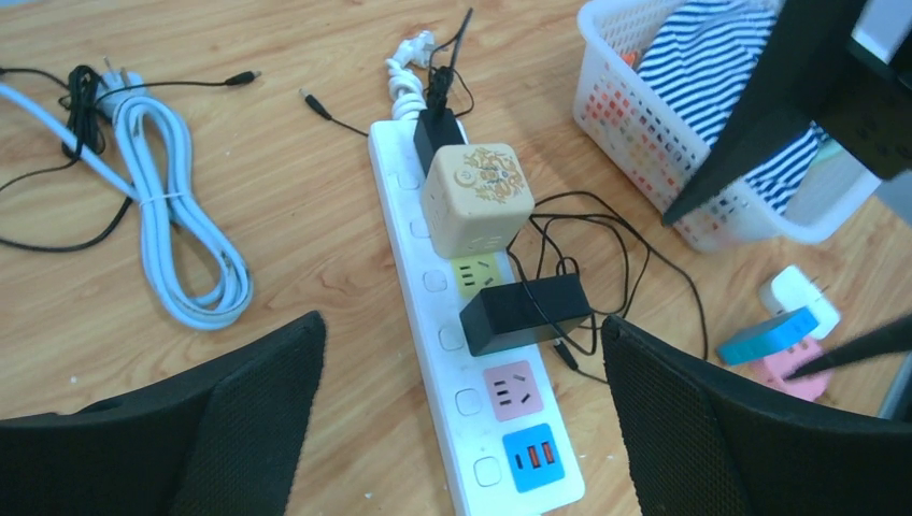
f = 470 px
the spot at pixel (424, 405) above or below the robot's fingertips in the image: Below.
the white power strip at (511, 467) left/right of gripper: Right.
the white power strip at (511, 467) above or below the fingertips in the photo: Below.
